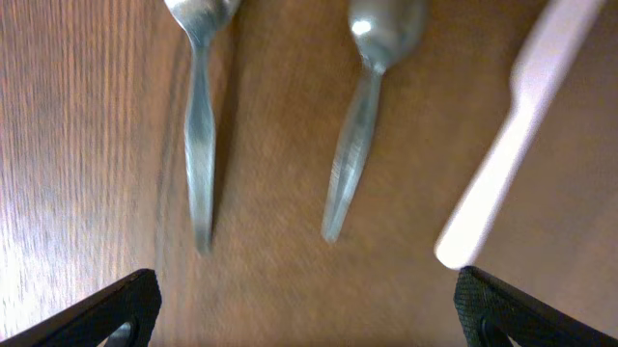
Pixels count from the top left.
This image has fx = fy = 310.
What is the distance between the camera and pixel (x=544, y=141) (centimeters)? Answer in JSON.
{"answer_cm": 17.8}
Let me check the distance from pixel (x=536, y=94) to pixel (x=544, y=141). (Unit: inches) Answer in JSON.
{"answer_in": 1.2}
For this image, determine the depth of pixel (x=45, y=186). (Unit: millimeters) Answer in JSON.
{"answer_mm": 131}
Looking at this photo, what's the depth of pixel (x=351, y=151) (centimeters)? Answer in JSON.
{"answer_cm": 15.5}
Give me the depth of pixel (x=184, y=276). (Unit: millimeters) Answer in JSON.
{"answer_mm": 159}
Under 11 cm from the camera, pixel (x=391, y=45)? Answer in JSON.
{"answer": false}
